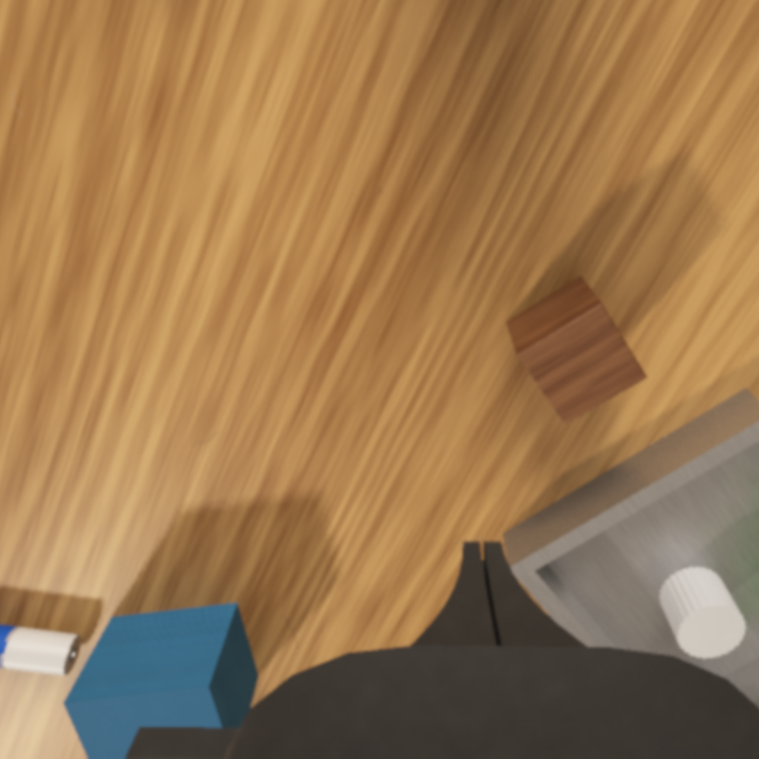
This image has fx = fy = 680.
Wrist-cam up/down from the tool axis toward the battery - down
Image vertical correction to aim the fingers at the block @ (x=575, y=351) - up
hand lateral shift for the block @ (x=162, y=676) - 0.104 metres left
remaining stroke from fingertips to the tray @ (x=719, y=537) - 0.083 metres
end effector tip to the cap distance - 0.128 metres
range to the battery - 0.252 metres
axial distance tip to the block @ (x=162, y=676) - 0.049 metres
pre-approach end effector alignment for the spot at (x=272, y=187) - 0.060 metres left and 0.070 metres up
